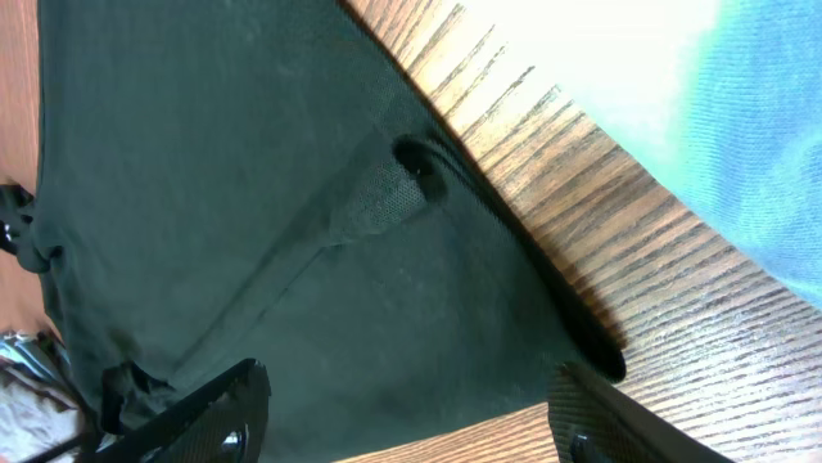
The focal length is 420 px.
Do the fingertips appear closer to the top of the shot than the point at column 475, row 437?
yes
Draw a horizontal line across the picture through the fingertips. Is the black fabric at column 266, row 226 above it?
yes
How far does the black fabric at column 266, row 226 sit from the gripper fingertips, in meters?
0.143 metres
